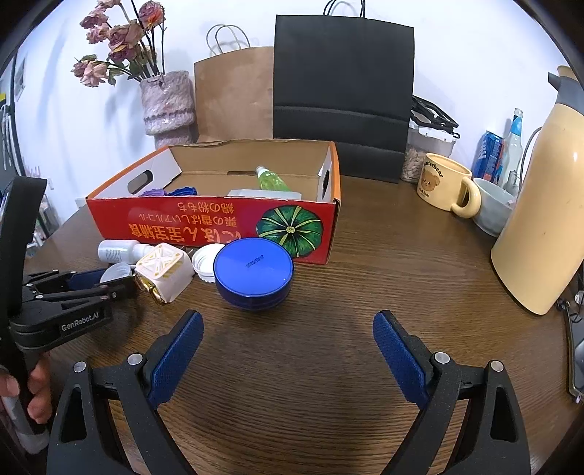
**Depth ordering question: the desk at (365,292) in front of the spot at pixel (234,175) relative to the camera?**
yes

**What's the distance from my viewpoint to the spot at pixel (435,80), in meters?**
Roughly 0.317 meters.

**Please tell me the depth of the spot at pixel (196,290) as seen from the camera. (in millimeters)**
Around 192 millimeters.

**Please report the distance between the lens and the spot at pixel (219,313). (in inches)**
Close to 6.9 inches.

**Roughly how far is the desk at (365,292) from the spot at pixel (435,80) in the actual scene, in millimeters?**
Close to 507 millimeters.

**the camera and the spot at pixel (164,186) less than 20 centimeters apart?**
no

